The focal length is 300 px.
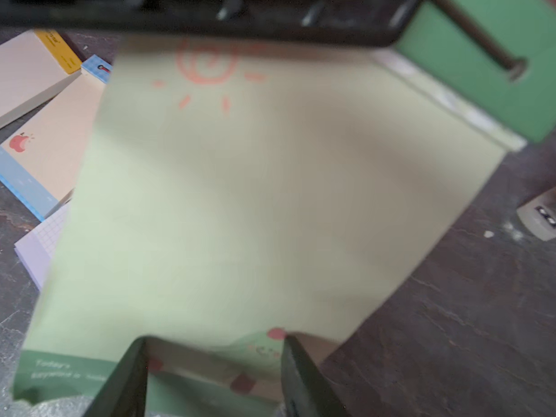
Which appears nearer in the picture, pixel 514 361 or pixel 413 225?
pixel 413 225

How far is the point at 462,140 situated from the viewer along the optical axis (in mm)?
81

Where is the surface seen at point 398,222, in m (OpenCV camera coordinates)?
(0.030, 0.003, 0.088)

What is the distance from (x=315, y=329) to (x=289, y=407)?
0.070 feet

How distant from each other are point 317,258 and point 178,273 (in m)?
0.037

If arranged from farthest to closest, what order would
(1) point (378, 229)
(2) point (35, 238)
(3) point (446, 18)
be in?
(2) point (35, 238) > (1) point (378, 229) > (3) point (446, 18)

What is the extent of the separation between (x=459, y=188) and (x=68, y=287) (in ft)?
0.338

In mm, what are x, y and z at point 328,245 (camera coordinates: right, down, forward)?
(12, 9, 87)

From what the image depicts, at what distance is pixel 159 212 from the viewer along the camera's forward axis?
0.069m

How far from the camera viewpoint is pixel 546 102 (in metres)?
0.078

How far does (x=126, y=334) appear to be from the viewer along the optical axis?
0.085m

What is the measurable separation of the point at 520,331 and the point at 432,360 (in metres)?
0.070

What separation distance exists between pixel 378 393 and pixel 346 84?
0.733 feet

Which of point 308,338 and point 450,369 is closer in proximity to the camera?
point 308,338

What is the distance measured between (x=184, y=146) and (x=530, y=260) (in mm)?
315

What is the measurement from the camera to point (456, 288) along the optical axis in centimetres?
27.3

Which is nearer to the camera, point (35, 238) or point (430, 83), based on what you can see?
point (430, 83)

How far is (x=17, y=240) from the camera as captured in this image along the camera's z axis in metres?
0.219

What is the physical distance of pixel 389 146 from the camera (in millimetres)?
77

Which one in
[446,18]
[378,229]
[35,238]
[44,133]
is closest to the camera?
[446,18]

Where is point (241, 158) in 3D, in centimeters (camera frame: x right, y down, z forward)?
(-0.9, -1.1, 6.8)

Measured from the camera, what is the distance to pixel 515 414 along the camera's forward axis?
247 millimetres

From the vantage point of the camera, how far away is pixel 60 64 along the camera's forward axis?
269 mm
